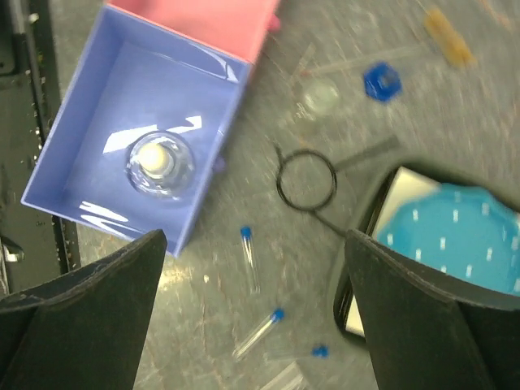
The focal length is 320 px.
Is less or more of the purple tray @ (143, 80) found on the photo's right half than on its left half? Less.
If the camera wanted to lean toward the purple tray @ (143, 80), which way would it lean, right or left? Left.
